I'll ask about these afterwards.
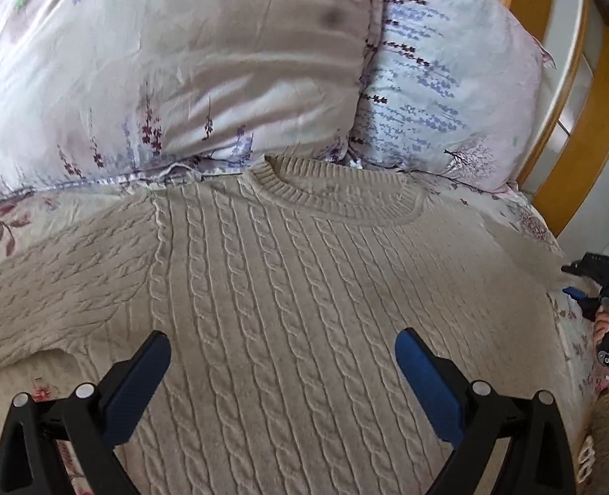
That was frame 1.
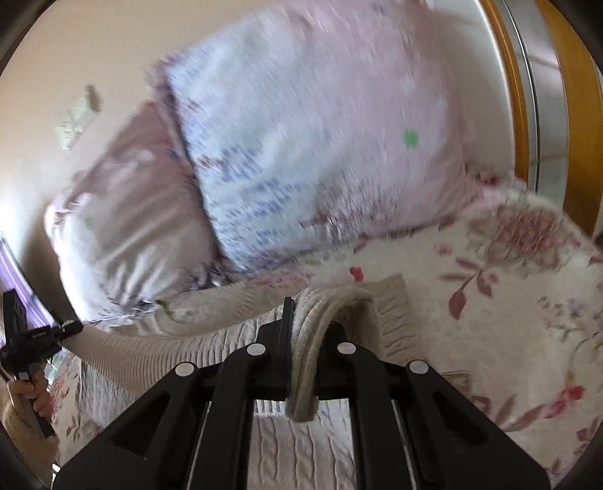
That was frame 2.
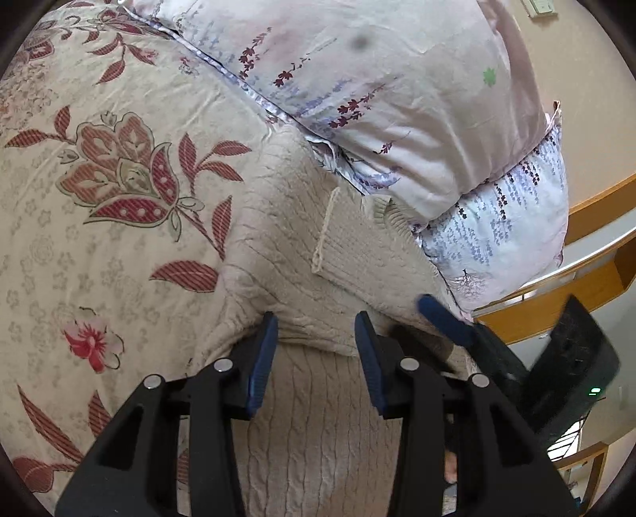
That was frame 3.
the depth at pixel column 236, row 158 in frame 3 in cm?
16.0 centimeters.
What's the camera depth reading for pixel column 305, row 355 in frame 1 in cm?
16.9 centimeters.
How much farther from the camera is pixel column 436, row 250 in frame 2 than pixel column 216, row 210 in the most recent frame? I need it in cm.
13.0 centimeters.
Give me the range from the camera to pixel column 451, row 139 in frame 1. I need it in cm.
35.4 centimeters.
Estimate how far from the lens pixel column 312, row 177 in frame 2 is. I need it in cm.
27.4 centimeters.
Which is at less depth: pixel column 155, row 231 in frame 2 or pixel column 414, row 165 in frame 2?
Pixel column 414, row 165 in frame 2.
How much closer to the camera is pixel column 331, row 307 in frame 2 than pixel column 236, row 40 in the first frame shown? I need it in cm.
8.4 centimeters.
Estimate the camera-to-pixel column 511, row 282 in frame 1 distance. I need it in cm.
27.6 centimeters.
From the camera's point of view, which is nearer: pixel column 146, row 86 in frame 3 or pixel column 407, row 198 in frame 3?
Pixel column 146, row 86 in frame 3.
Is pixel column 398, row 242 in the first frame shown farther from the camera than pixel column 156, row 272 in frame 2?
No.
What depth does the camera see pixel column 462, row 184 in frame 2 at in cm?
28.5 centimeters.
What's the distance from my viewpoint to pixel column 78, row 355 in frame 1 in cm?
11.3 centimeters.
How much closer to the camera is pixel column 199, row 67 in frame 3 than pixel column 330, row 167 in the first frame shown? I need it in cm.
16.6 centimeters.
